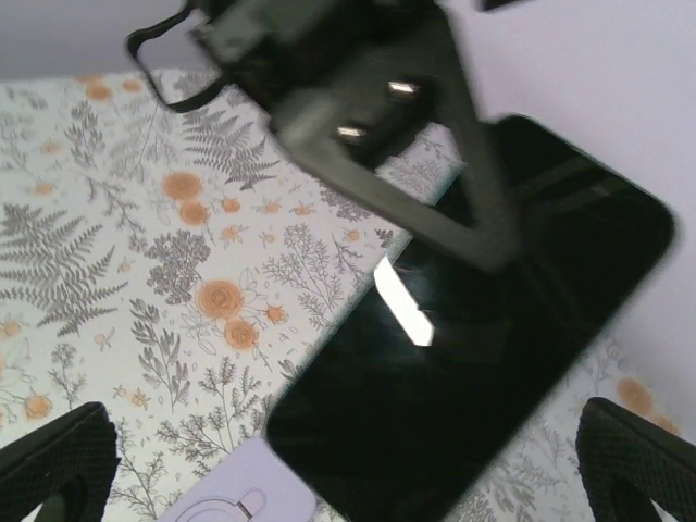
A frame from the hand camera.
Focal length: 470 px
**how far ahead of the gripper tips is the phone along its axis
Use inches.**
2.3 in

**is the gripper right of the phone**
no

